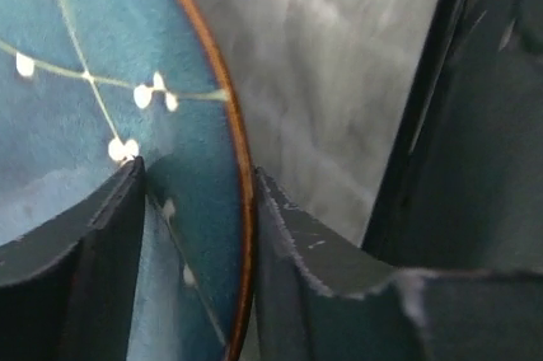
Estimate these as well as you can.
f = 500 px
> The distance from the gripper fingertips to the plate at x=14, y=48 is what? Use a full sentence.
The separation between the fingertips and the plate measures 8.9 centimetres.
